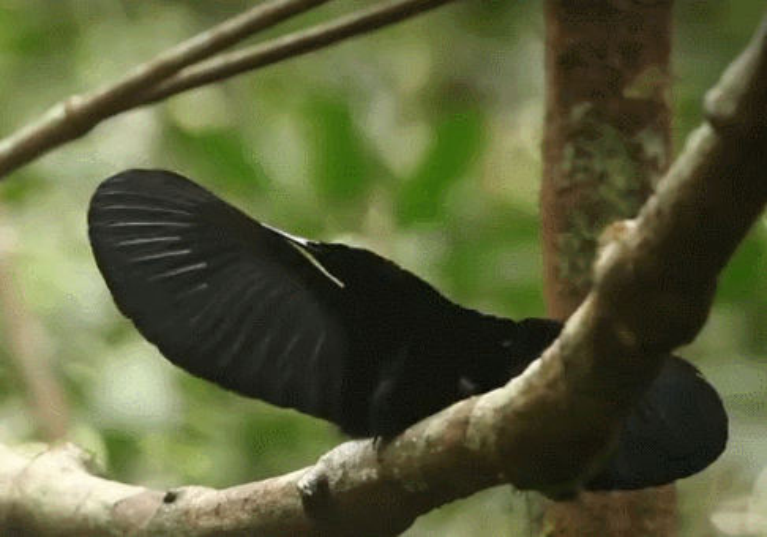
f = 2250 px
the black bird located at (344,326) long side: 25 cm
